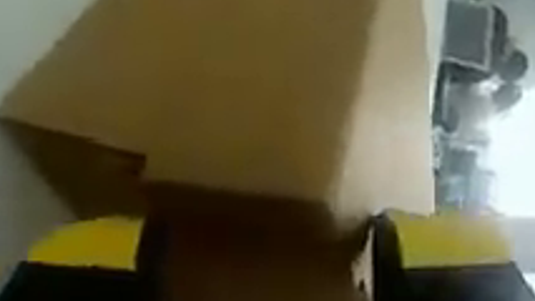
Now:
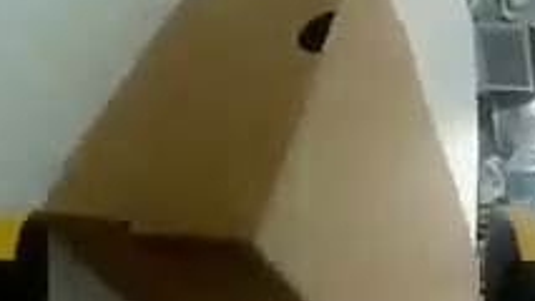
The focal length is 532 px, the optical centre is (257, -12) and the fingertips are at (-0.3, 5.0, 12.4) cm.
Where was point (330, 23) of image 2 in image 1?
out of view
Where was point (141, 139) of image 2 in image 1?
[138, 46]
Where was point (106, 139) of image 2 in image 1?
[90, 41]
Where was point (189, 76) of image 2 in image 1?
out of view
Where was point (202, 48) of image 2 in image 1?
out of view
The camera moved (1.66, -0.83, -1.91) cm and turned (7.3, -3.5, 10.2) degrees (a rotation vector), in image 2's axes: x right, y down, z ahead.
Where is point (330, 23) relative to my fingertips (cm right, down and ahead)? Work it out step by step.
Match in image 1: out of view, so can't triangulate
Depth ≈ 18.1 cm
Right of the camera = (x - centre x) × depth / focal length = (330 - 257) × 18.1 / 532 = 2.5 cm
Down from the camera = (y - centre y) × depth / focal length = (23 - (-12)) × 18.1 / 532 = 1.2 cm
From the fingertips = (right, down, depth) - fingertips = (2.5, 1.2, 18.1) - (-0.3, 5.0, 12.4) = (2.8, -3.8, 5.7) cm
Between the fingers? no
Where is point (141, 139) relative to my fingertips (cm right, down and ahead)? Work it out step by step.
Match in image 1: (138, 46)
Lens distortion: small
Corrected for the turn = (138, 46) rotated by (-7.3, 3.5, -10.2) degrees = (187, 132)
Shift in x = 187 - 141 = 46 px
Pixels from centre = 187 - 257 = -70 px
Depth = (focal length × move right - pixels from centre × move ahead) / shift = (532 × 1.66 - (-70) × (-1.91)) / 46 = (883.12 - 133.7) / 46 = 749.42 / 46 = 16.3 cm
Right of the camera ≈ -3.7 cm
Down from the camera ≈ 4.8 cm
From the fingertips = (right, down, depth) - fingertips = (-3.7, 4.8, 16.3) - (-0.3, 5.0, 12.4) = (-3.4, -0.2, 3.9) cm
Between the fingers? no
